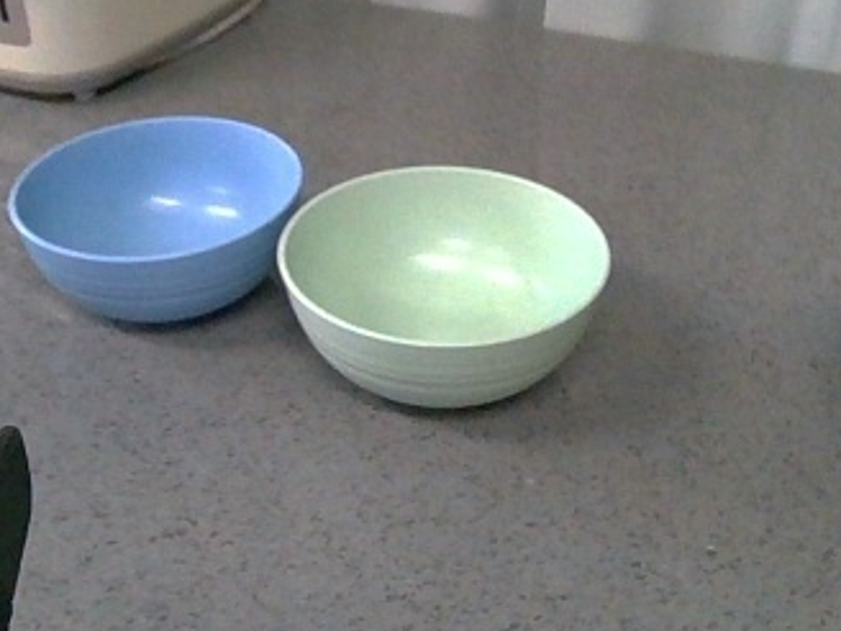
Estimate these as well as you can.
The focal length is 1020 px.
Operator: Pulling the blue bowl near (152, 216) toward the side edge of the photo it's farthest from: right or left?
A: right
B: left
Robot: A
Operator: Is the blue bowl near (152, 216) more or less of a hazard to an arm working on the right side of the view than to one on the left?
A: less
B: more
Robot: A
